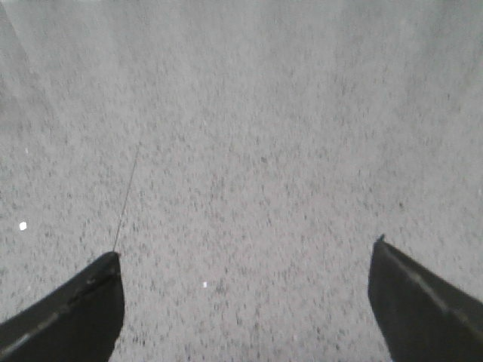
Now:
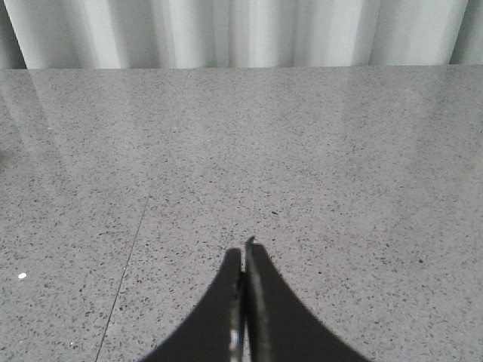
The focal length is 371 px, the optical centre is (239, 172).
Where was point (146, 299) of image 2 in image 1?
[143, 245]
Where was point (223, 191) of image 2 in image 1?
[212, 138]
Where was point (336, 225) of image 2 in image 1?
[322, 171]
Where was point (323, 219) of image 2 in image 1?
[310, 164]
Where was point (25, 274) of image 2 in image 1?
[25, 224]
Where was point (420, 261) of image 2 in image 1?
[400, 204]
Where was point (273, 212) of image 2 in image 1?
[262, 158]
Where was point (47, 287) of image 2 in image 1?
[48, 236]
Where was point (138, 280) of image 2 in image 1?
[135, 227]
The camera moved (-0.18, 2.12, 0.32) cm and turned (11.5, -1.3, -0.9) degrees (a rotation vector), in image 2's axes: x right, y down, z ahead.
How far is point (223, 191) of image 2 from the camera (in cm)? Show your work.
Same point in image 1: (212, 138)
Lens distortion: small
Corrected for the turn = (212, 138) rotated by (-11.5, 1.3, 0.9) degrees = (220, 212)
Shift in y = 212 - 191 = 21 px
Pixels from centre = 212 - 172 = 40 px
Depth = (focal length * move down - pixels from centre * move ahead) / shift = (371 * 2.12 - 40 * 0.32) / 21 = (786.52 - 12.8) / 21 = 773.72 / 21 = 36.8 cm
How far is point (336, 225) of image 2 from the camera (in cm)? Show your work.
Same point in image 1: (322, 171)
Lens distortion: small
Corrected for the turn = (322, 171) rotated by (-11.5, 1.3, 0.9) degrees = (332, 248)
Shift in y = 248 - 225 = 23 px
Pixels from centre = 248 - 172 = 76 px
Depth = (focal length * move down - pixels from centre * move ahead) / shift = (371 * 2.12 - 76 * 0.32) / 23 = (786.52 - 24.32) / 23 = 762.2 / 23 = 33.1 cm
